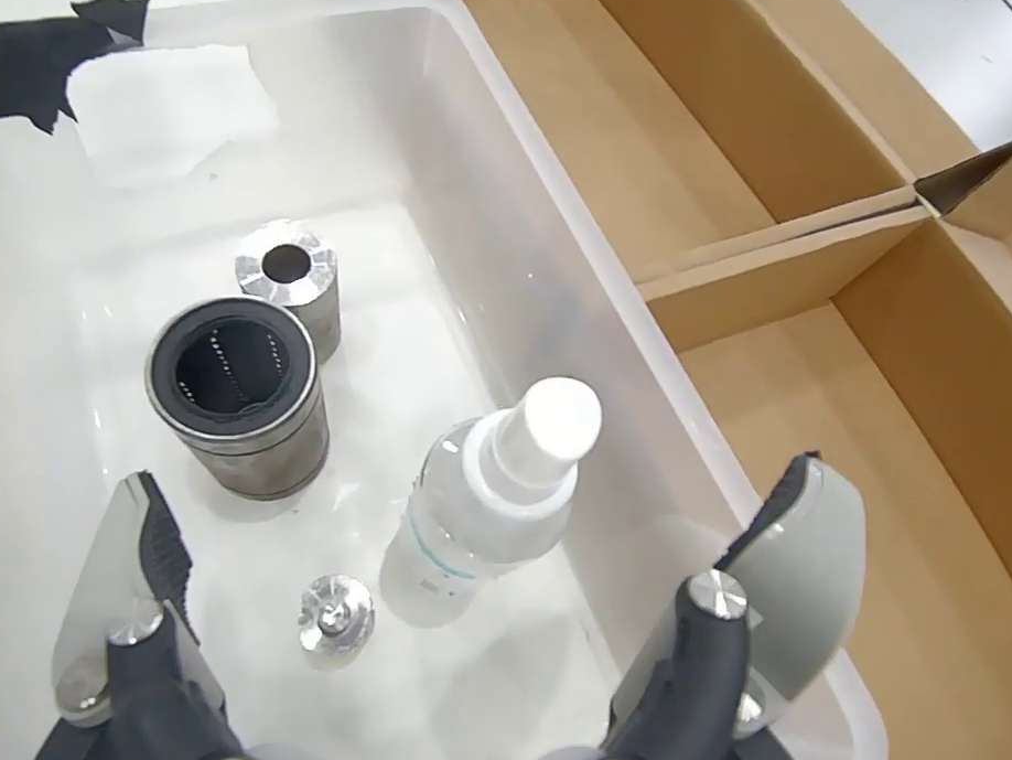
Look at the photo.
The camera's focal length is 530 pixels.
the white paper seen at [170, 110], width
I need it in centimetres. Approximately 4.7 cm.
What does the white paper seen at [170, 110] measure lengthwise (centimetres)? 7.0 cm.
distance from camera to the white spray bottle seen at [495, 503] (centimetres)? Roughly 10.9 cm from the viewpoint.
